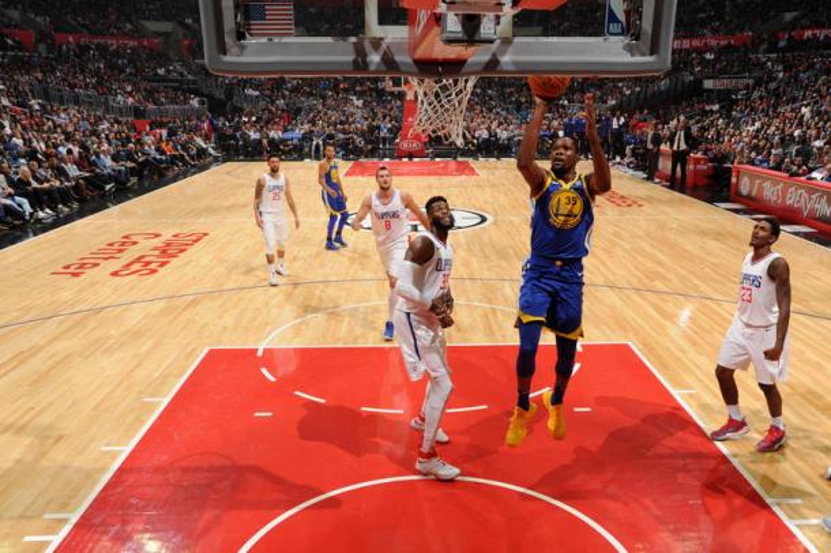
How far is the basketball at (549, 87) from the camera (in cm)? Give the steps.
Edge pixels: (527, 81), (571, 81)
True size ≈ 26.7 cm
Apparent size = 571 − 527 = 44 px
Focal length ≈ 650 px
Distance = focal length × true size ÷ apparent size = 650 × 26.7 ÷ 44 = 394.4 cm
